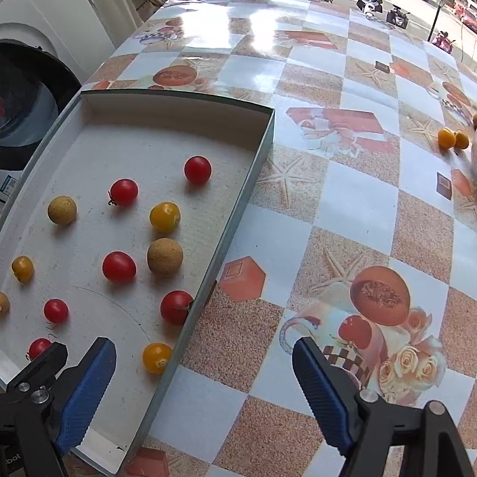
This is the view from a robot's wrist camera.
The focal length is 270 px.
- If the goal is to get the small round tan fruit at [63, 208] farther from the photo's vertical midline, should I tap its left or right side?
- right
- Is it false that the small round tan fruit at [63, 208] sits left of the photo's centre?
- no
